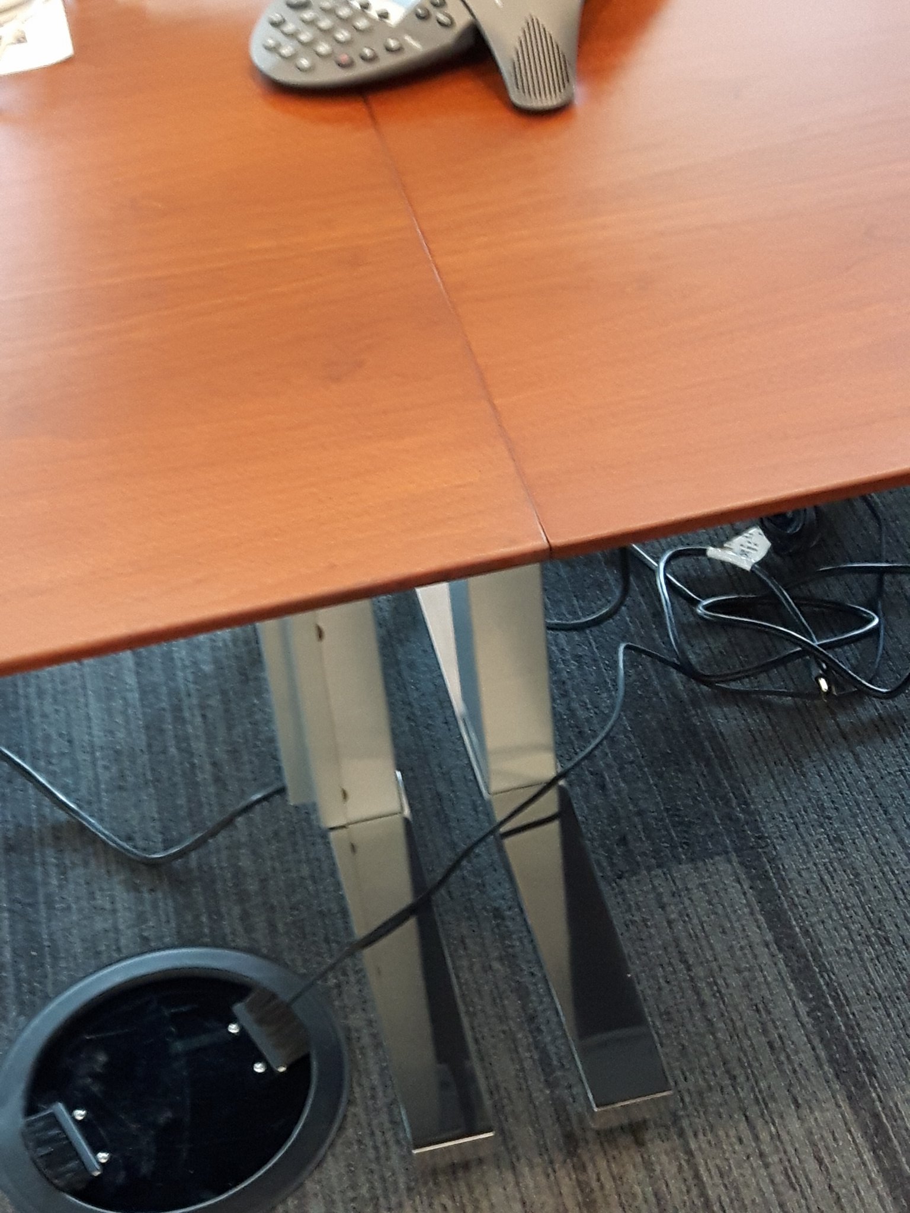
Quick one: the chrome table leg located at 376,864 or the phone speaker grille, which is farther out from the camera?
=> The chrome table leg.
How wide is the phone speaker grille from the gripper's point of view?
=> Around 4 centimetres, I'd say.
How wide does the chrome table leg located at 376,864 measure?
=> The chrome table leg located at 376,864: about 7 centimetres.
